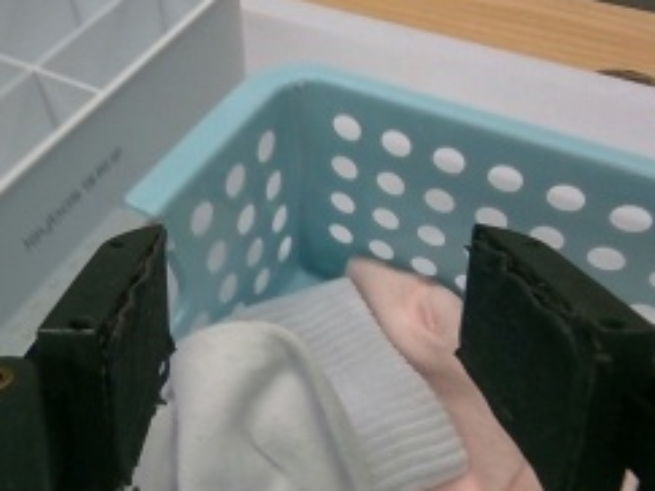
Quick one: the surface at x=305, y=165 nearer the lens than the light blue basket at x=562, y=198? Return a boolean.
False
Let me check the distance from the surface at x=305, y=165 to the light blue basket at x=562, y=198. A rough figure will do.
73 mm
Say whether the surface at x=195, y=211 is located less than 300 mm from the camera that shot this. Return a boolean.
True
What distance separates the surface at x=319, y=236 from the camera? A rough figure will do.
206 mm
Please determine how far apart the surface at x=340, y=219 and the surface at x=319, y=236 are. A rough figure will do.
13 mm
